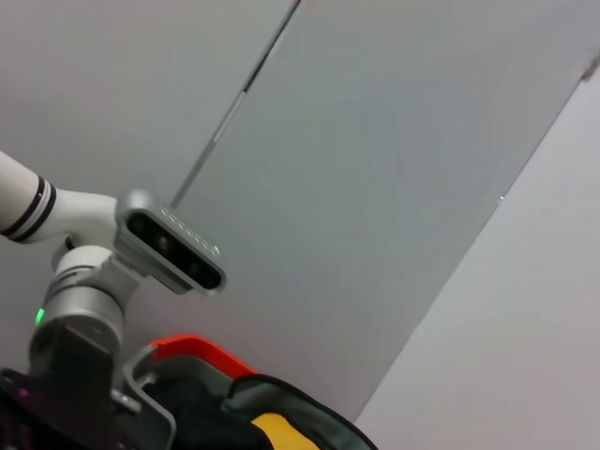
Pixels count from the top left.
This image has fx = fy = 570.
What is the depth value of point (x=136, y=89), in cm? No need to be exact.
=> approx. 72 cm
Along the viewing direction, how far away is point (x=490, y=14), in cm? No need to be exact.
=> approx. 78 cm
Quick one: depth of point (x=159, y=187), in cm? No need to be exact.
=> approx. 74 cm
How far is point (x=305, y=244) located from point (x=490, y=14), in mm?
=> approx. 404 mm
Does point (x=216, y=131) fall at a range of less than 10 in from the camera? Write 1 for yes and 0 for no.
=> 0
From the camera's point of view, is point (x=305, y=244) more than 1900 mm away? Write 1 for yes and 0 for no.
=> 0
